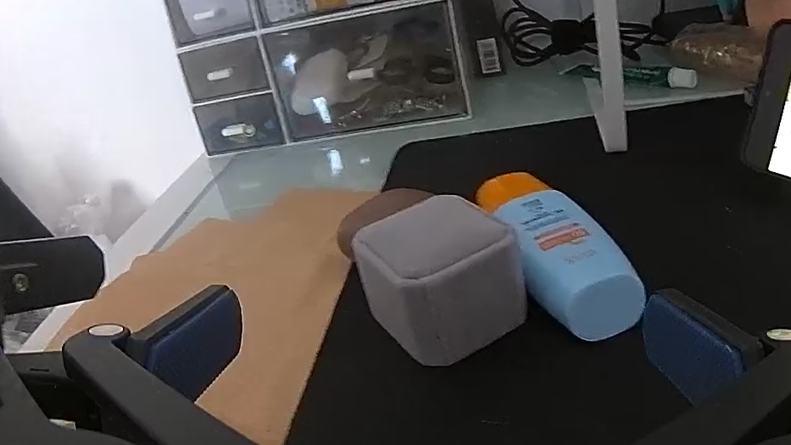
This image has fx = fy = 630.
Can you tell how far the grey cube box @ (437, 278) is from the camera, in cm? 20.6 centimeters.
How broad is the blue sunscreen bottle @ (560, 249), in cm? 3.9 centimeters.
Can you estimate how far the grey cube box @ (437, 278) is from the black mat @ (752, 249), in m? 0.138 meters.
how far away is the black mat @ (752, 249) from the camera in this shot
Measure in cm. 24.4 centimeters.
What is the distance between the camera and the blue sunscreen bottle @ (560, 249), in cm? 23.5 centimeters.
